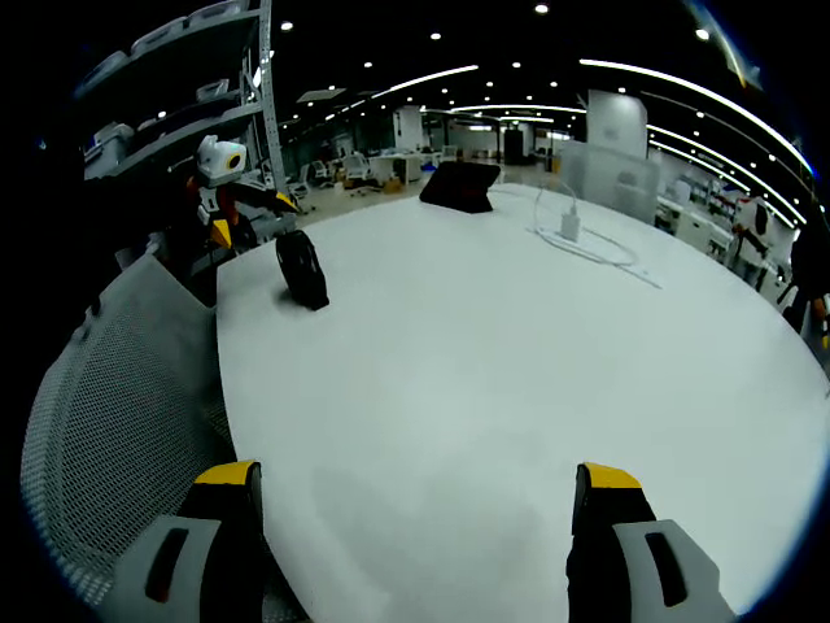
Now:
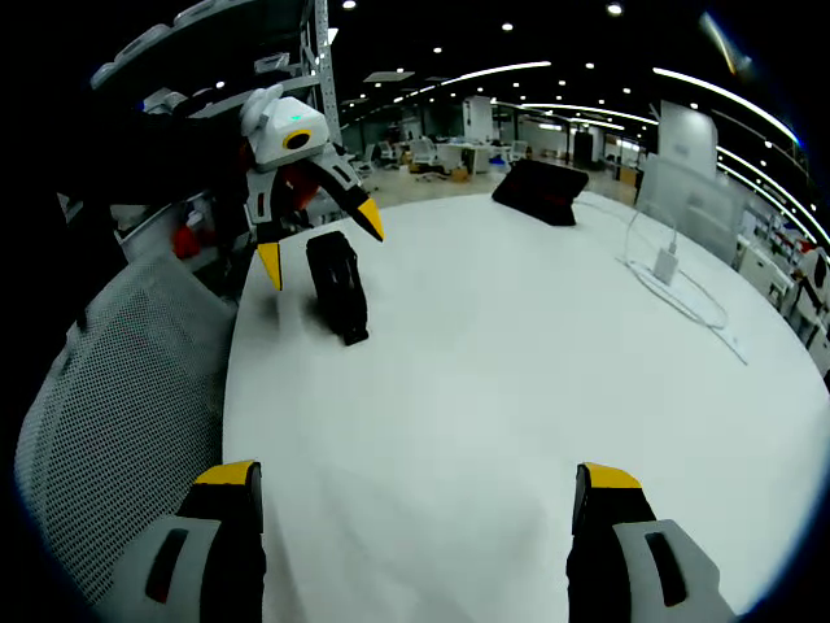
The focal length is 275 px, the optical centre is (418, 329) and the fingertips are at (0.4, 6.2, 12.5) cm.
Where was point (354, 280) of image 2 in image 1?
[315, 264]
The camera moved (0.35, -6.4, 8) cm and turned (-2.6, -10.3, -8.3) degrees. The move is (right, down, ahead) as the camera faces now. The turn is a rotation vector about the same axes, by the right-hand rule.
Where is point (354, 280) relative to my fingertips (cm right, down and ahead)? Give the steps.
Match in image 1: (315, 264)
Lens distortion: too large to triangulate
Estimated depth ≈ 24.8 cm
Right of the camera ≈ -5.9 cm
Down from the camera ≈ -4.5 cm
Offset = (right, down, depth) - fingertips = (-5.9, -4.5, 24.8) - (0.4, 6.2, 12.5) = (-6.3, -10.7, 12.3) cm
Between the fingers? no
